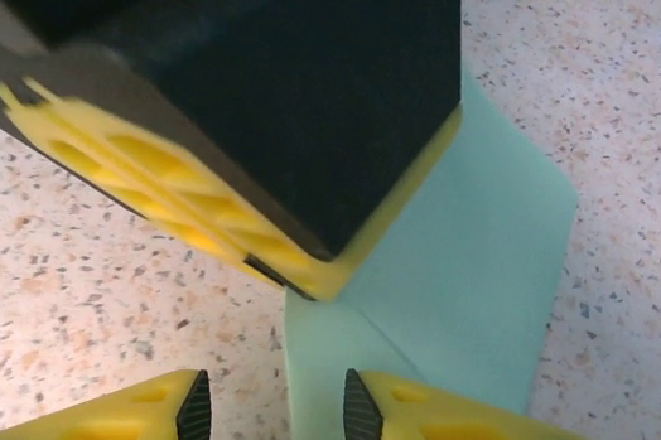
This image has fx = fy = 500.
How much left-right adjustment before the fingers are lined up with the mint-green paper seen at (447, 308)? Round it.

right 5 centimetres

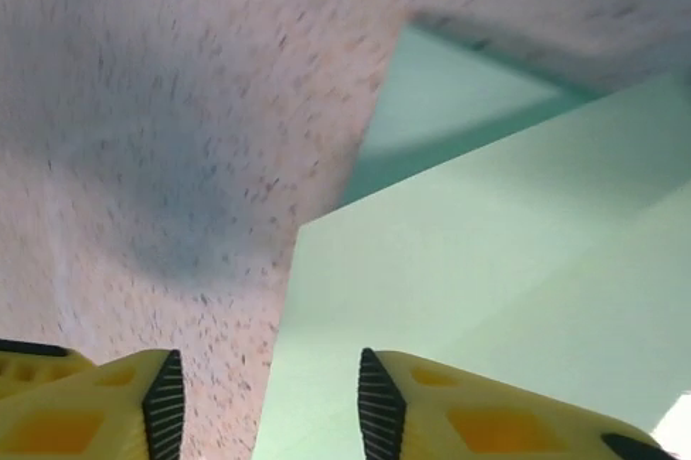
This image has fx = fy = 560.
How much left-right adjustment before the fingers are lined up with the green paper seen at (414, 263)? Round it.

right 4 centimetres

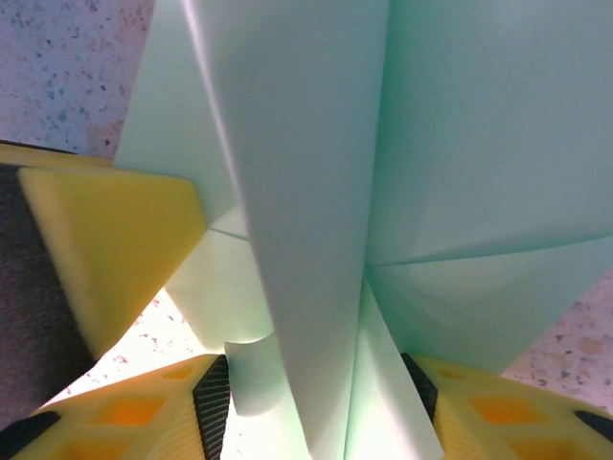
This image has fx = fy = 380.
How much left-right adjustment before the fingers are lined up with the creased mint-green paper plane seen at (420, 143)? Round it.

right 2 centimetres

